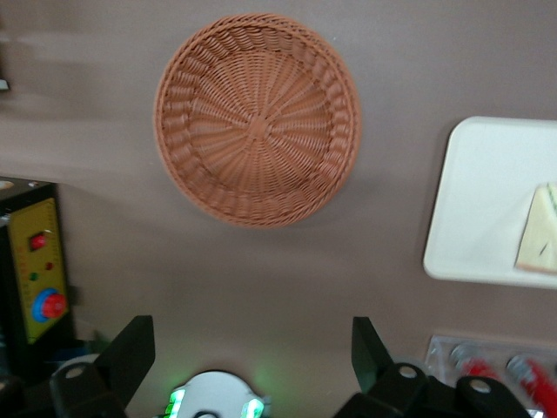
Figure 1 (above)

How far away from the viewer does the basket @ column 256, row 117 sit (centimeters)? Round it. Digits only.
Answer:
51
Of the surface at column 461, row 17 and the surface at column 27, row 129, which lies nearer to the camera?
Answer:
surface at column 461, row 17
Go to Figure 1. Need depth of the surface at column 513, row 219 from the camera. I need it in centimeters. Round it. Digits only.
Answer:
54
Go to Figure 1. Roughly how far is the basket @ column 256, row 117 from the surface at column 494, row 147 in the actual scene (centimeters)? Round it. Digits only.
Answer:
36
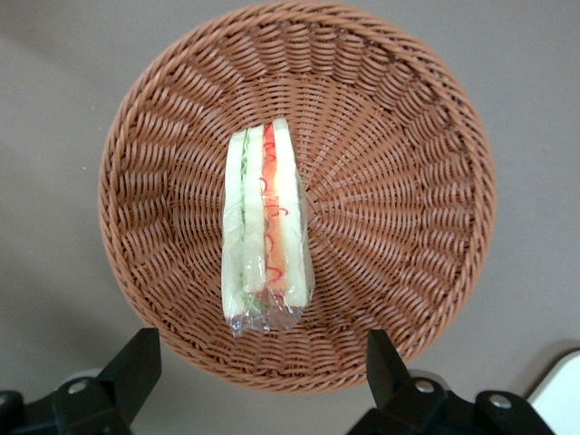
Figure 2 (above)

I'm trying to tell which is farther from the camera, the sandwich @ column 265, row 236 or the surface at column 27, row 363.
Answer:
surface at column 27, row 363
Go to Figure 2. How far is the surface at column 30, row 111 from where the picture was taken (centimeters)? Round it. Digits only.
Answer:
30
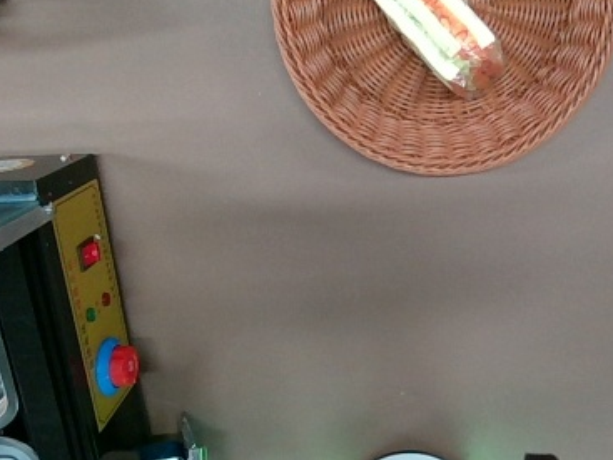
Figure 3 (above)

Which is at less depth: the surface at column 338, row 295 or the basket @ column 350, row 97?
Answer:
basket @ column 350, row 97
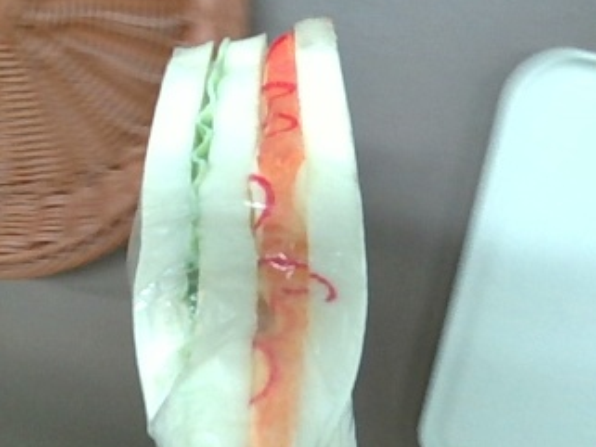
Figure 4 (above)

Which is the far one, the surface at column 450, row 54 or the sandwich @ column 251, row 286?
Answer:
surface at column 450, row 54
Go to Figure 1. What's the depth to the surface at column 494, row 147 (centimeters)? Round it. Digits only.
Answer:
51
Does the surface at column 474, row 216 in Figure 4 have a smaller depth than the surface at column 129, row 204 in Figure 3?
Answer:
yes
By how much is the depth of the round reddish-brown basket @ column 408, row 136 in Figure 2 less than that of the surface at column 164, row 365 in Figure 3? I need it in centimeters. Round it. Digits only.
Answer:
46
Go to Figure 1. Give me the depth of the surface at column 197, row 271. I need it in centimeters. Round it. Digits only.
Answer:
62
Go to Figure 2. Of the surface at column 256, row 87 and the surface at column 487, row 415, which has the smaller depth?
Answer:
surface at column 487, row 415
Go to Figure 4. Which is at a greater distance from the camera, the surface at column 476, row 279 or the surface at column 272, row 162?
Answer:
surface at column 476, row 279
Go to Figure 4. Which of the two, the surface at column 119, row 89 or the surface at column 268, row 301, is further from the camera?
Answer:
surface at column 119, row 89
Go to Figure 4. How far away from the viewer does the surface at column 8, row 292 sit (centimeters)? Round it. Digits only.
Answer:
46
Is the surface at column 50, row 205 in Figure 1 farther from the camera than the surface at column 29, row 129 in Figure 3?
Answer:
no
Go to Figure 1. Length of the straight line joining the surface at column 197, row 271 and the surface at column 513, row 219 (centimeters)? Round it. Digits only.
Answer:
54
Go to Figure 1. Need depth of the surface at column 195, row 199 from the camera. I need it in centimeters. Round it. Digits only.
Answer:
52
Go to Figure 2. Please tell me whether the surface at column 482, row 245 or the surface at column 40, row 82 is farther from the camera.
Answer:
surface at column 40, row 82
